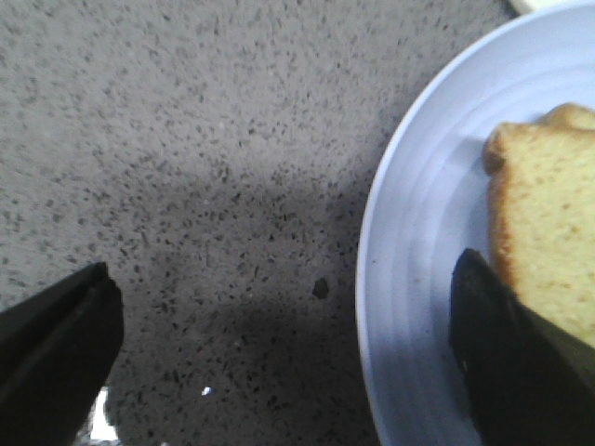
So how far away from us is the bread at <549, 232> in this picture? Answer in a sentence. The bread at <549, 232> sits about 13.7 centimeters away.
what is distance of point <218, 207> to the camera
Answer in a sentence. That's 16.6 centimeters.
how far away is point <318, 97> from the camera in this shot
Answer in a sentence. It's roughly 18.0 centimeters from the lens.
